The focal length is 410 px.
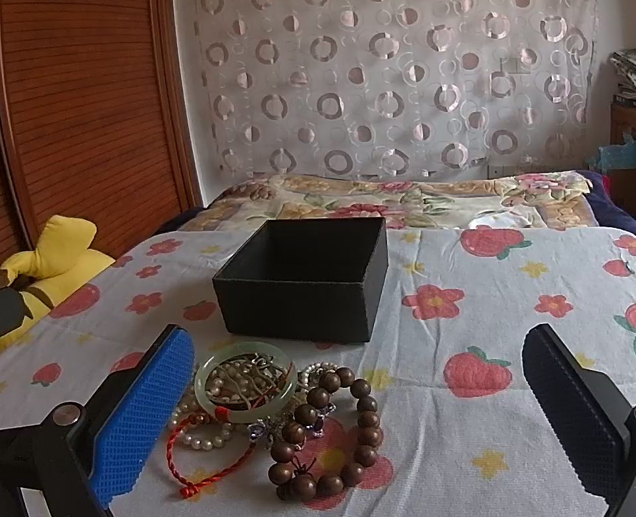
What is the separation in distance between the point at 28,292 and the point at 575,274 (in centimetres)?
88.6

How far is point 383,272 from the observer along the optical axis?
37.6cm

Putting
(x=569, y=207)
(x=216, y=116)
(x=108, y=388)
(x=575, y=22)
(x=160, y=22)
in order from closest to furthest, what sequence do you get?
(x=108, y=388) → (x=569, y=207) → (x=160, y=22) → (x=575, y=22) → (x=216, y=116)

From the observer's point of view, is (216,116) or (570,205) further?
(216,116)

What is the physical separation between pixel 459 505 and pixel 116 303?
0.403 m

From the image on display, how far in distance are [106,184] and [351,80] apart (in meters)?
1.447

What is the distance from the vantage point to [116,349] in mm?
349

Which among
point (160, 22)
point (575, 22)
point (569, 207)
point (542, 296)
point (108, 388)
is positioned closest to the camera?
point (108, 388)

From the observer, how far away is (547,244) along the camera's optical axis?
0.404m

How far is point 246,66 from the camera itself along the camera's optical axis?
6.943ft

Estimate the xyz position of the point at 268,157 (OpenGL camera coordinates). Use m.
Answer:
(-0.296, 0.589, -2.340)

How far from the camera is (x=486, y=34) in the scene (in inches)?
67.99

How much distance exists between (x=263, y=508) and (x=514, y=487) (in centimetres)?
13.8

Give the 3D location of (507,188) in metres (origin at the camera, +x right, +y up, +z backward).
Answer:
(0.661, 0.236, -1.297)

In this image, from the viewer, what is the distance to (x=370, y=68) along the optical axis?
6.470 ft

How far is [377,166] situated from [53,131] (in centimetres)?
171.6

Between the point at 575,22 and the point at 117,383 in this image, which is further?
the point at 575,22

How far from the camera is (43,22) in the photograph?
0.736 m

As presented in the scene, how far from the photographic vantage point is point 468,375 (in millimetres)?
265

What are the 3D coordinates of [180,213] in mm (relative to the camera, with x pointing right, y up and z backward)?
(-515, 158, -1452)

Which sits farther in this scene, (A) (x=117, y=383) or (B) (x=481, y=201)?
(B) (x=481, y=201)

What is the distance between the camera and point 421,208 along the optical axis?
127.3 cm

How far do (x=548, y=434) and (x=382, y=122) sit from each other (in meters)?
2.083
